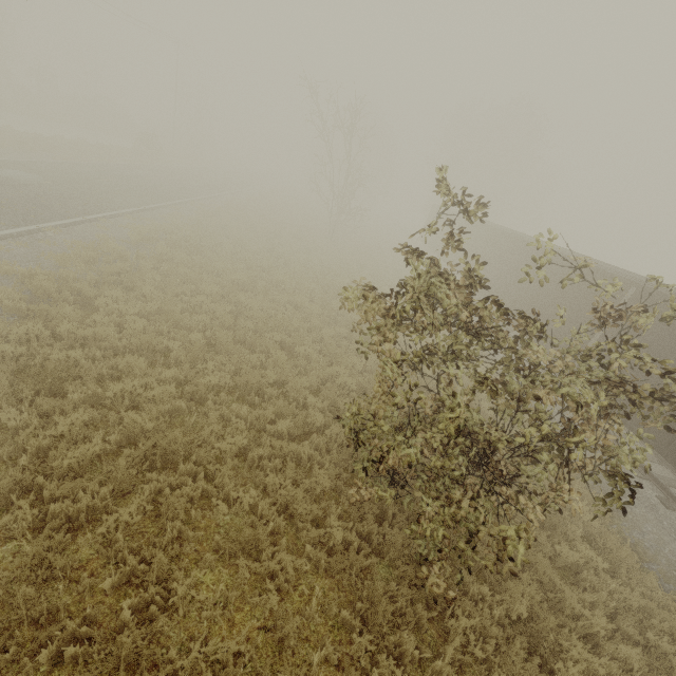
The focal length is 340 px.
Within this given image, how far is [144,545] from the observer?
16.1 feet

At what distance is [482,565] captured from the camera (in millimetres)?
6398

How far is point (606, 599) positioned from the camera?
631cm

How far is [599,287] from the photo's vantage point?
15.0 feet

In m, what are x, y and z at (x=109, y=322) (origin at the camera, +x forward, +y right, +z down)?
(8.79, -5.95, -0.40)

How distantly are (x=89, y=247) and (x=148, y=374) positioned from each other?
6905 millimetres

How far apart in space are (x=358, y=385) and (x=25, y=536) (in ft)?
23.7

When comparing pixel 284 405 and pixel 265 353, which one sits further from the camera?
pixel 265 353

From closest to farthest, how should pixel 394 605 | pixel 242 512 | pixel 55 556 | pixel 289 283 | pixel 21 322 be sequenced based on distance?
pixel 55 556
pixel 394 605
pixel 242 512
pixel 21 322
pixel 289 283

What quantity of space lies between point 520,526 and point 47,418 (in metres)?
7.82

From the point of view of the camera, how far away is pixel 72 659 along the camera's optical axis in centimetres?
369

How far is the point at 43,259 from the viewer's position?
1055 cm

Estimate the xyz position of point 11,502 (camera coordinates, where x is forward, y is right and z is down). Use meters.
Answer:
(4.85, -4.69, 2.36)

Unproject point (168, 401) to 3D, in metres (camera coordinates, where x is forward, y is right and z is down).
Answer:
(7.11, -3.57, 1.34)

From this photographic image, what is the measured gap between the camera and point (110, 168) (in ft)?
76.9

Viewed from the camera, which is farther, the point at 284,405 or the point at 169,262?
the point at 169,262

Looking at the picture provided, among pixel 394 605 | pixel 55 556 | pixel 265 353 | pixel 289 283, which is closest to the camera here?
pixel 55 556

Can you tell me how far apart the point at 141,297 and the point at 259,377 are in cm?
500

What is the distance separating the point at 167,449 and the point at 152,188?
2208 cm

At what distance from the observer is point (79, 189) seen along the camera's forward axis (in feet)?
55.6

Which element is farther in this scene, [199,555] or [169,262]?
[169,262]

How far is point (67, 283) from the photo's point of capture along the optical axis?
32.2ft
